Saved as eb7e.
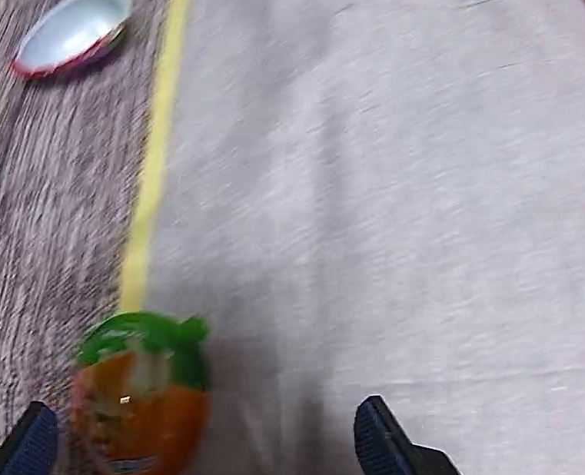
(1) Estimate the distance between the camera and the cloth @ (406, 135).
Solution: Roughly 19.9 cm.
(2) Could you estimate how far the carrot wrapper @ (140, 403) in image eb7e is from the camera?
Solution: Roughly 14.2 cm.
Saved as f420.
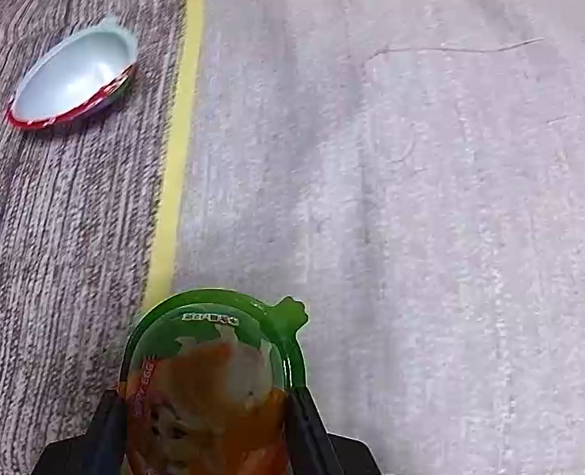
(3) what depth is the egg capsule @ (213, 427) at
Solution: Roughly 9.6 cm.
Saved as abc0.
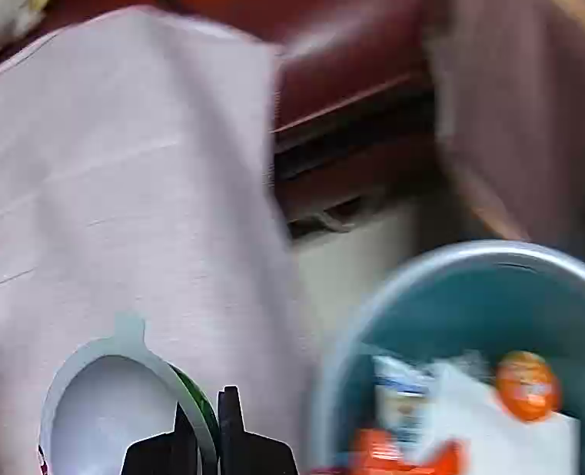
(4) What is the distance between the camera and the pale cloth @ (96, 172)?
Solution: Roughly 30.1 cm.
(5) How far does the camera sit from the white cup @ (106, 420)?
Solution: Roughly 11.6 cm.
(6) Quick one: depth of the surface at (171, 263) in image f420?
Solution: Roughly 17.6 cm.
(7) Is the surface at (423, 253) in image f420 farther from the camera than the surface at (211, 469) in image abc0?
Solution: Yes.
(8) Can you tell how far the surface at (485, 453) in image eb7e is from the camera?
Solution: Roughly 14.9 cm.
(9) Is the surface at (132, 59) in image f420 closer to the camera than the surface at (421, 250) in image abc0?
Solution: Yes.
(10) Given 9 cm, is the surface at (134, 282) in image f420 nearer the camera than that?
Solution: No.
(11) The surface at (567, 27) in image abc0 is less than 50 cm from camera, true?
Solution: Yes.
